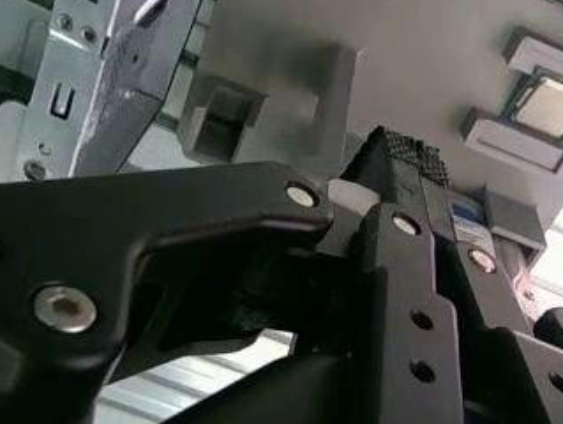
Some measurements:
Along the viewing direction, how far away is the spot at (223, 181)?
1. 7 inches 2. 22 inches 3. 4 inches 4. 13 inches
3.
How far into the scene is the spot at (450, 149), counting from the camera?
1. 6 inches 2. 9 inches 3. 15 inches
3.
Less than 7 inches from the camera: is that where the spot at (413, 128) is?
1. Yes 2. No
2.
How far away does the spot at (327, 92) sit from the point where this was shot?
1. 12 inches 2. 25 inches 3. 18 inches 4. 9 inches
1.
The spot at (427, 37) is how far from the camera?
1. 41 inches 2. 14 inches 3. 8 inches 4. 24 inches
2.
